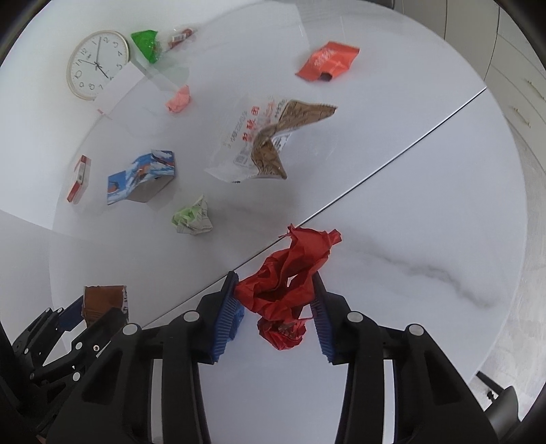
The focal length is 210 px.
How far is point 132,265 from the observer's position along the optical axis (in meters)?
0.222

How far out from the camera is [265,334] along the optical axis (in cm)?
11.1

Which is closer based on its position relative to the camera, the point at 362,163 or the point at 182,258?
the point at 362,163

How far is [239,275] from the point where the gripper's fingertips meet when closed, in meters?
0.052

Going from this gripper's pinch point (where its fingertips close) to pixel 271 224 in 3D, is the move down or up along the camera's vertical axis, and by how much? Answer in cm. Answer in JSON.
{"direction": "up", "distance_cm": 3.7}

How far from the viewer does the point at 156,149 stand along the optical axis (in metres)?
0.268

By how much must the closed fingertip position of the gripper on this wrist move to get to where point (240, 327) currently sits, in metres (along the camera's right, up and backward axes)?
(-0.027, -0.049, -0.030)

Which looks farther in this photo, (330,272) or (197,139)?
(197,139)

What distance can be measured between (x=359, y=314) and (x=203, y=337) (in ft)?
0.205

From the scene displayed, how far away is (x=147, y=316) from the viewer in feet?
0.638

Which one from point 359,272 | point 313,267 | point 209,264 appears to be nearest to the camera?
point 313,267

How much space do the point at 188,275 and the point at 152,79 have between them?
0.562 m

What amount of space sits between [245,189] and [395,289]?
15.3 cm

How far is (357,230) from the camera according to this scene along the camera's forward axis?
150 millimetres

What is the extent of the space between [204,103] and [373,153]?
0.241m

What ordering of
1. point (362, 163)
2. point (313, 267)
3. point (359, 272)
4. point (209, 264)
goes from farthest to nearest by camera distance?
1. point (209, 264)
2. point (362, 163)
3. point (359, 272)
4. point (313, 267)

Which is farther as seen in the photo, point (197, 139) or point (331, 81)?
point (197, 139)

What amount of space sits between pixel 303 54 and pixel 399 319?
335mm

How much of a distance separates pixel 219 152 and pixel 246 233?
0.088m

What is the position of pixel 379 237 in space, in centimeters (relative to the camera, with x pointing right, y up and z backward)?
(8.0, -1.0, -14.3)

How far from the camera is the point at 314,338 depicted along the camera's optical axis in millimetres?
139

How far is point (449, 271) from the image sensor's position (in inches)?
4.56

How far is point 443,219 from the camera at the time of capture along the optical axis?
127mm

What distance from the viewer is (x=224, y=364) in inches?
6.06

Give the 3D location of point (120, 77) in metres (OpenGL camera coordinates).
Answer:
(-0.478, 0.463, -0.405)

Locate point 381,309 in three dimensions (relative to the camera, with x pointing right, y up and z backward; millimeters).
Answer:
(79, -61, -129)

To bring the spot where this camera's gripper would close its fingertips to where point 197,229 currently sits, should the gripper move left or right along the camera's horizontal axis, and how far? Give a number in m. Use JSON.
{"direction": "left", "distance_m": 0.069}
